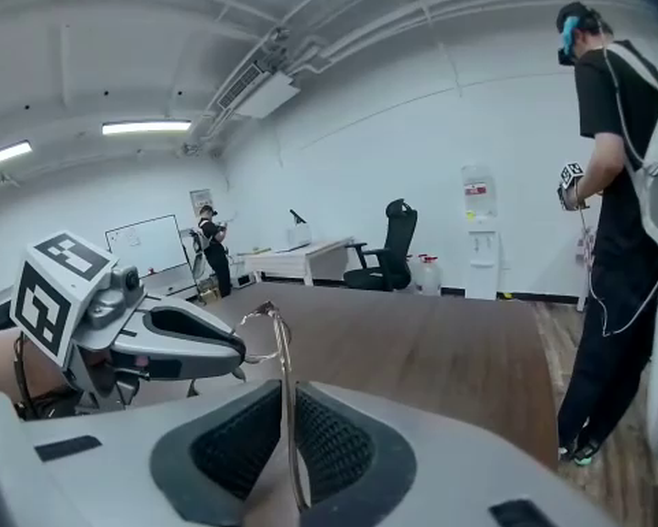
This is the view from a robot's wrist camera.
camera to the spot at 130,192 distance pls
approx. 2.55 metres
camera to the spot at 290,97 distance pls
approx. 2.65 metres
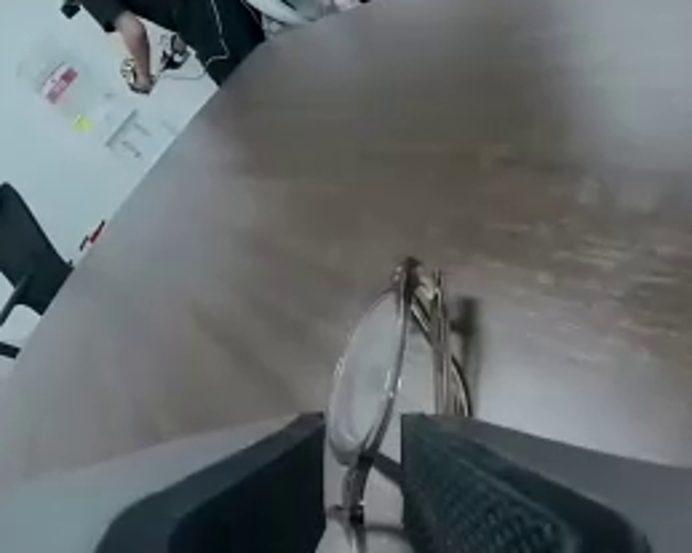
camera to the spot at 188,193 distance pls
approx. 0.40 metres
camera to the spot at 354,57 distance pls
approx. 0.34 metres
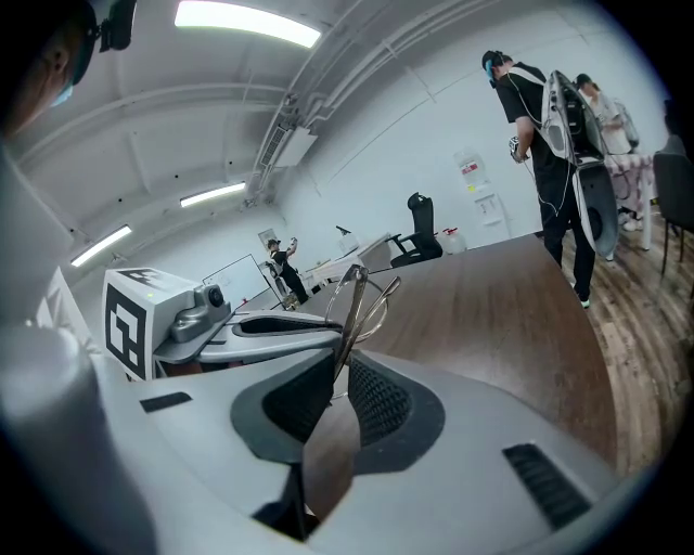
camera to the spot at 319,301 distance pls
approx. 0.97 metres
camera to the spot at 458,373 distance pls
approx. 0.21 metres
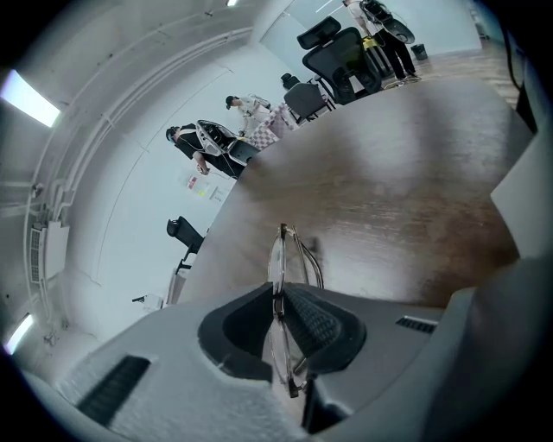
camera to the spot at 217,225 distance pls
approx. 0.49 metres
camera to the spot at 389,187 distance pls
approx. 0.10 metres
